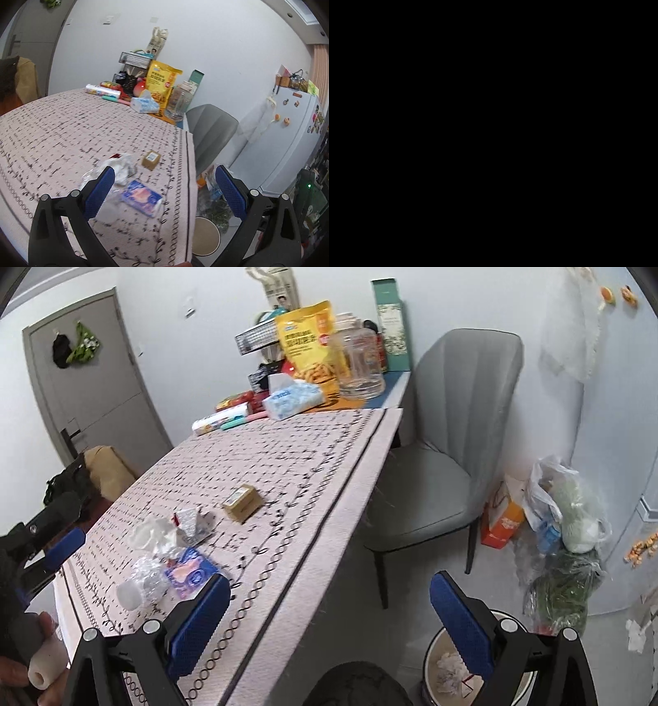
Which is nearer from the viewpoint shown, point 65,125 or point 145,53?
point 65,125

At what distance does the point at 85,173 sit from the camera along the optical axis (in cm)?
21.3

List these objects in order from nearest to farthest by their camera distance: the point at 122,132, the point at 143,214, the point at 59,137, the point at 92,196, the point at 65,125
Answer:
the point at 92,196
the point at 143,214
the point at 59,137
the point at 65,125
the point at 122,132

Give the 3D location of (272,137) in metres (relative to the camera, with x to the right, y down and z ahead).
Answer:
(0.902, 0.045, 0.766)

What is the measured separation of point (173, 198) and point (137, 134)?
0.834 feet

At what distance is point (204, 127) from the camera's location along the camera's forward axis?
3.162 feet

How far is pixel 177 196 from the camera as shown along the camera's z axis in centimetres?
26.4

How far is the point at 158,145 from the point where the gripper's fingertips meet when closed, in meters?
0.29

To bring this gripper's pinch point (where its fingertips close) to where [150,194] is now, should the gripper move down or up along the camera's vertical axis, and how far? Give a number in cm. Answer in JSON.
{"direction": "down", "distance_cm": 8.5}

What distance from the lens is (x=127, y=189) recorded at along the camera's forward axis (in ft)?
0.69

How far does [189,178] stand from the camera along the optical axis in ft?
1.10

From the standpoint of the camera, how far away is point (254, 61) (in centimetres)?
80.8

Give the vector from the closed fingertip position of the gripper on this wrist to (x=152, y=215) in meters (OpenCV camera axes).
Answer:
(-0.019, 0.111, 0.054)

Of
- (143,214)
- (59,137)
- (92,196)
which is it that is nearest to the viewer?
(92,196)

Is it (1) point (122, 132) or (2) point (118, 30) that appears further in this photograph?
(2) point (118, 30)

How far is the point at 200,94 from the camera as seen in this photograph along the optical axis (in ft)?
3.33

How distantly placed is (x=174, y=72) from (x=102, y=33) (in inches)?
37.27

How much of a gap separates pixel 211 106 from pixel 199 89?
184 mm

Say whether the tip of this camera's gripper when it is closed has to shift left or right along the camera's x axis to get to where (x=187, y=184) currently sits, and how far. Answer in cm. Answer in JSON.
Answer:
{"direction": "right", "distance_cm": 6.3}

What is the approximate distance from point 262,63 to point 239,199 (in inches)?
53.06

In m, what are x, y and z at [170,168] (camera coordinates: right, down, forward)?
(0.017, 0.103, 0.343)

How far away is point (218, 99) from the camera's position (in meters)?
1.00

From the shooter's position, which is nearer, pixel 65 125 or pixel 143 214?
pixel 143 214

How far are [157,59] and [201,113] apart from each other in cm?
58.6

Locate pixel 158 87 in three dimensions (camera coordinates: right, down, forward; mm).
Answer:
(-35, -274, 749)

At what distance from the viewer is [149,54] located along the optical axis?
2.766 feet

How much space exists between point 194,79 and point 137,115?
59.0 centimetres
